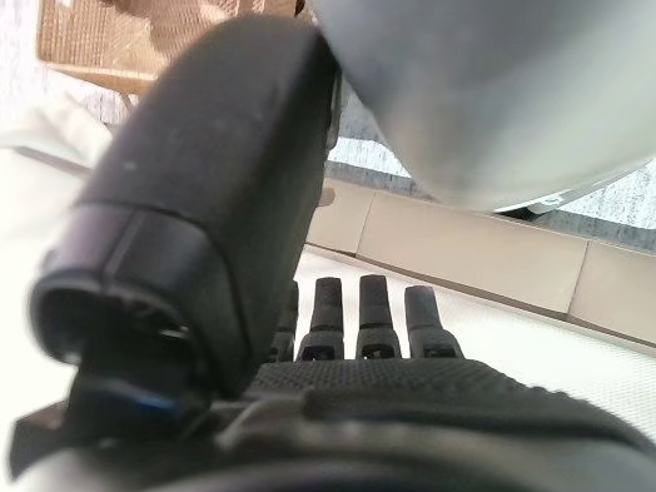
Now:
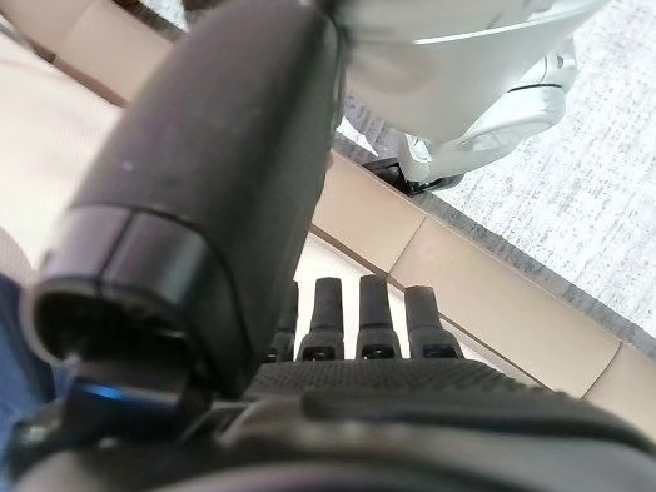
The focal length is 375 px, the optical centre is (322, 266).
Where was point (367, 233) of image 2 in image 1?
[526, 277]
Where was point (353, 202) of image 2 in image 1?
[498, 250]
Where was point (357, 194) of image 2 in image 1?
[500, 241]
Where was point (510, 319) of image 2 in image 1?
out of view
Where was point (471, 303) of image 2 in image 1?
out of view
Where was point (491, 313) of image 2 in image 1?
out of view
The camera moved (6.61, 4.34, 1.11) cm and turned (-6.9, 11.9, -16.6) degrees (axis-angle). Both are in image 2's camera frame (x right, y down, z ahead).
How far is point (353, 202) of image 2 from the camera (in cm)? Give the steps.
Same point in image 1: (498, 250)
Lens distortion: small
Corrected for the turn = (498, 250) rotated by (6.9, -11.9, 16.6) degrees = (415, 245)
Parallax in x = 415 - 353 = 62 px
Pixels from centre = 415 - 322 = 93 px
Depth = (focal length · move right - pixels from centre · move ahead) / parallax = (375 · 6.61 - 93 · 1.11) / 62 = (2478.75 - 103.23) / 62 = 2375.52 / 62 = 38.3 cm
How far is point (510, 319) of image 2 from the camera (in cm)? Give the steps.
Same point in image 1: out of view, so can't triangulate
Estimated depth ≈ 36.8 cm
